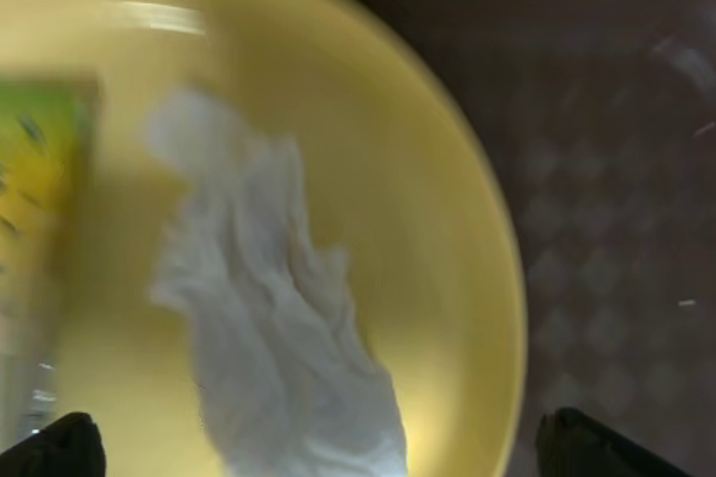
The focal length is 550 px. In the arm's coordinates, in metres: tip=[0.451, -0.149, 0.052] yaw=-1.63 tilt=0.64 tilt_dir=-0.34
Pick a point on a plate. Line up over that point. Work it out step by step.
Plate: at (161, 16)
Where the gripper would land: (278, 407)
Error right in the image ≈ -0.033 m
Error up in the image ≈ 0.100 m
Image right, in the arm's axes = (cos(yaw), sin(yaw)) = (cos(-1.63), sin(-1.63)) = (-0.059, -0.998)
Image up, in the arm's axes = (-sin(yaw), cos(yaw)) = (0.998, -0.059)
Move = error right * image right + error up * image up = -0.033 * (-0.059, -0.998) + 0.100 * (0.998, -0.059) = (0.102, 0.027) m
New position = tip + move = (0.451, -0.149) + (0.102, 0.027) = (0.553, -0.122) m
Length of the move = sqrt(0.102^2 + 0.027^2) = 0.106 m
Lined up before moving (within 0.02 m)? 0.106 >= 0.02, so no
